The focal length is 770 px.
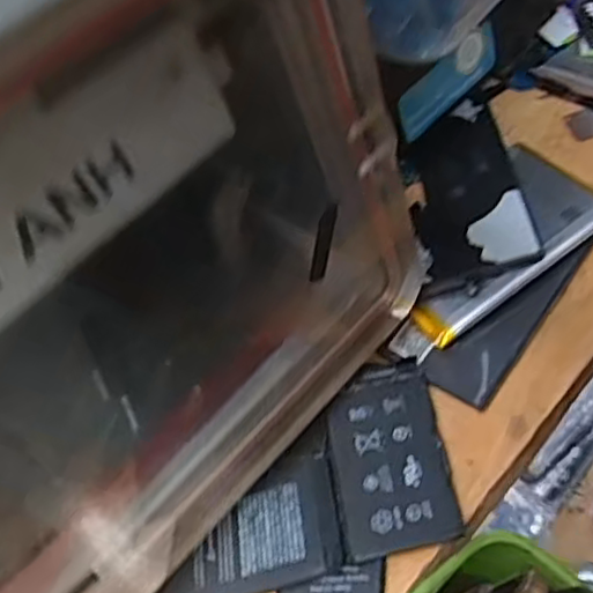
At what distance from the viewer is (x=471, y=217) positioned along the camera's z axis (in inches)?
11.91

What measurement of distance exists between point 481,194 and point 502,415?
3.67 inches

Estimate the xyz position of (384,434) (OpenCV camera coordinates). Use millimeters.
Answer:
(31, 47, 267)

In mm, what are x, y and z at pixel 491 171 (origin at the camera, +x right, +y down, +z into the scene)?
(83, -53, 314)

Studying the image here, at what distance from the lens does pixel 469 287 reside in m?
0.283

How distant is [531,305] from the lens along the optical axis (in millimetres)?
283

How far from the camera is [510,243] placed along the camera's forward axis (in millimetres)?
286

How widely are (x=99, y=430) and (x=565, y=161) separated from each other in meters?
0.238

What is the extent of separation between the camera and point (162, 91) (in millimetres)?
189

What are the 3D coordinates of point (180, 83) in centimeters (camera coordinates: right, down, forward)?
(-2.7, -5.2, 19.1)

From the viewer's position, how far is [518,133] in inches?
13.22

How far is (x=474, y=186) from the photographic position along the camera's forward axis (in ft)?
1.027

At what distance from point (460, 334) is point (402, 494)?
0.062 metres

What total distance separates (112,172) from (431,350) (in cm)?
14.0

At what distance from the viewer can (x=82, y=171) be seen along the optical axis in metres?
0.185

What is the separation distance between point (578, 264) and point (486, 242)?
1.46 inches

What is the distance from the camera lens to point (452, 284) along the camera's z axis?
287mm
